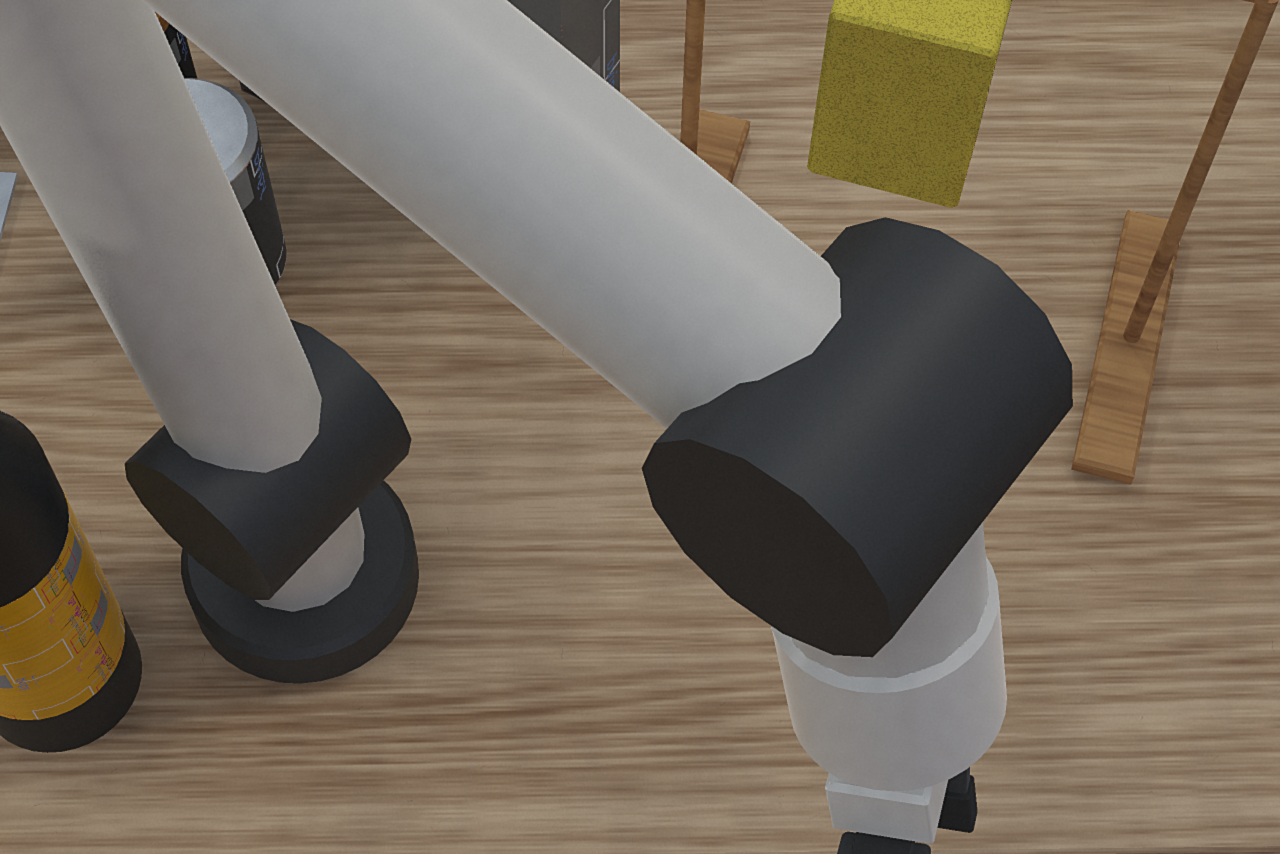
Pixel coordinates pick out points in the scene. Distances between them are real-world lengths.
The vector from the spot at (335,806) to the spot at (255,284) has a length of 11 inches.
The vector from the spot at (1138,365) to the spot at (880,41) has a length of 11 inches.
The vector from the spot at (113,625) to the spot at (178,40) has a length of 12 inches.
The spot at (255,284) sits 31 inches from the camera.
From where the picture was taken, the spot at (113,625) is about 36 inches away.
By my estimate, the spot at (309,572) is 36 inches from the camera.
